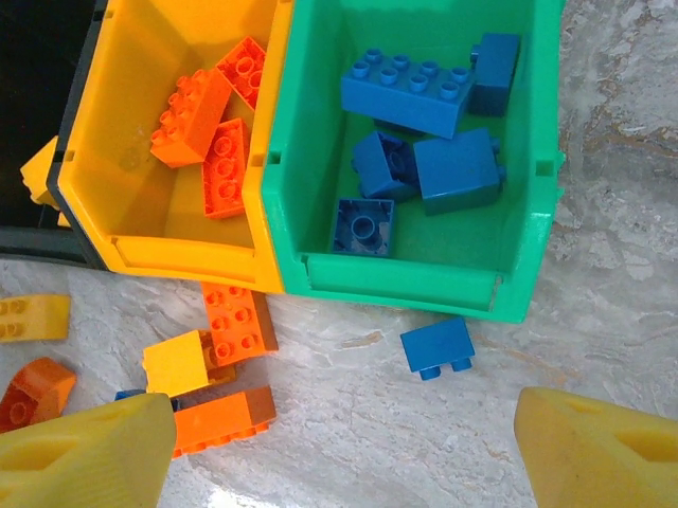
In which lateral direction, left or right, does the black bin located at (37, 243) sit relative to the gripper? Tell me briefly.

Pretty sure it's left.

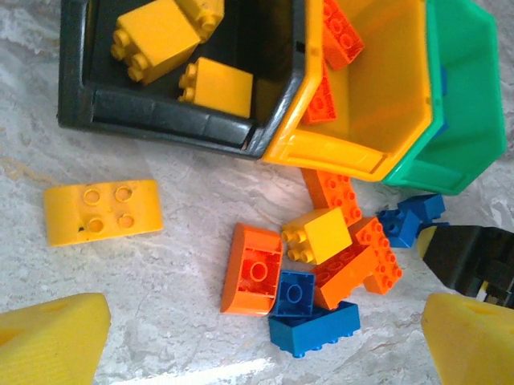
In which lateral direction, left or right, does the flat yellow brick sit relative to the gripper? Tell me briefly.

Pretty sure it's left.

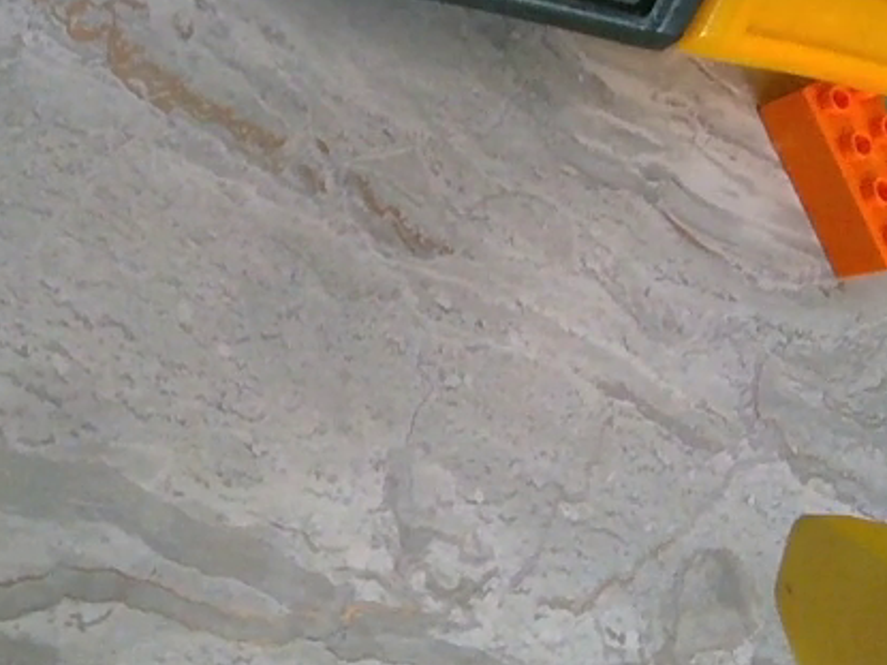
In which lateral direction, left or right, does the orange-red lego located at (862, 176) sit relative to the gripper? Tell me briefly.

Pretty sure it's right.

